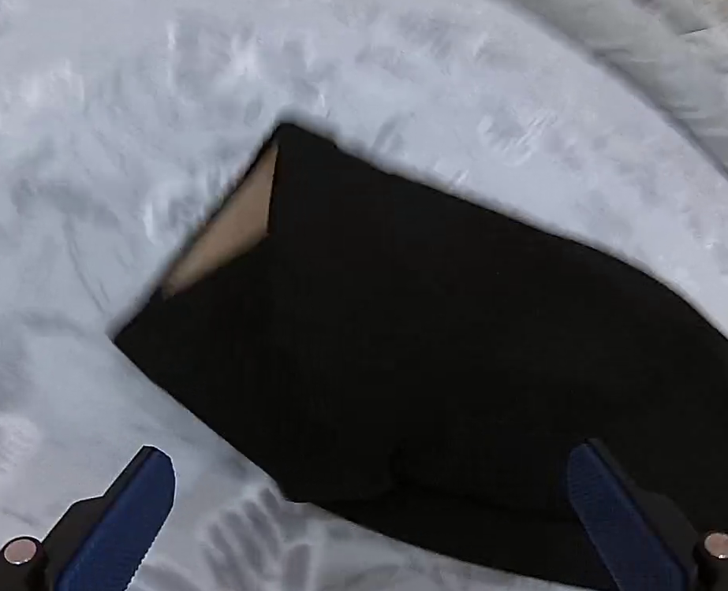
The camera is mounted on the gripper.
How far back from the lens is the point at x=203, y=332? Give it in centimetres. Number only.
20.7
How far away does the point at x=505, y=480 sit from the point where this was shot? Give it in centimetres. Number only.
21.8
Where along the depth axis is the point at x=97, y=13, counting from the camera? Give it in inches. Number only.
12.1
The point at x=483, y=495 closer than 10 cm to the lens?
No.
